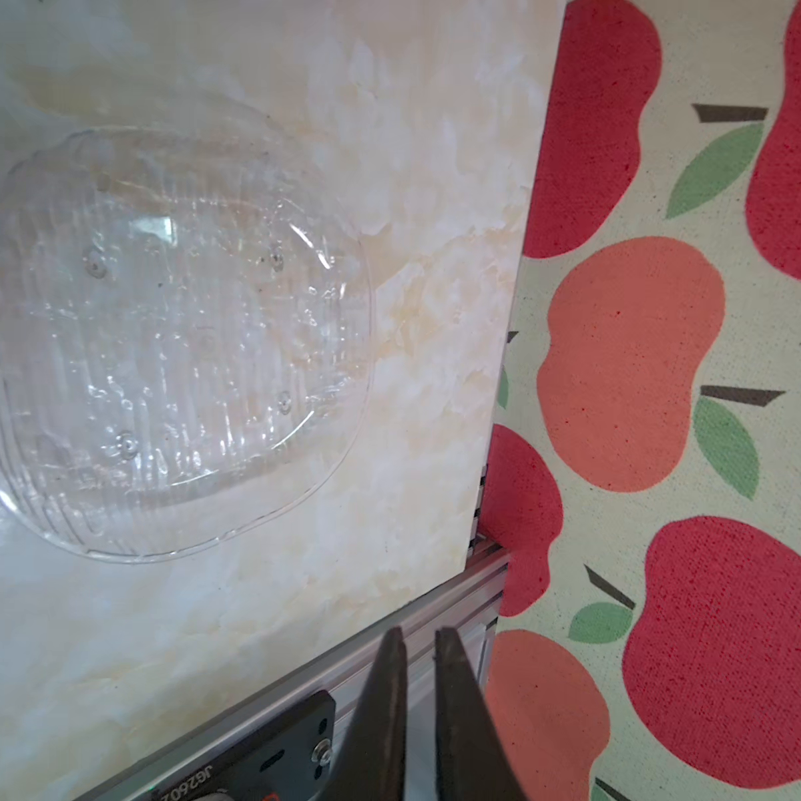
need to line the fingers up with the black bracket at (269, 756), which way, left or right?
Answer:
Left.
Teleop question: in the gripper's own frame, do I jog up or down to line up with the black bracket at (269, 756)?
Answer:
Down.
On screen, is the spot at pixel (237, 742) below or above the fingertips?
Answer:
Below.
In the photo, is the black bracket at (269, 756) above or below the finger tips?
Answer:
Below.
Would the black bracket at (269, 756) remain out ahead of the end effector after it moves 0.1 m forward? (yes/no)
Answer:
No.
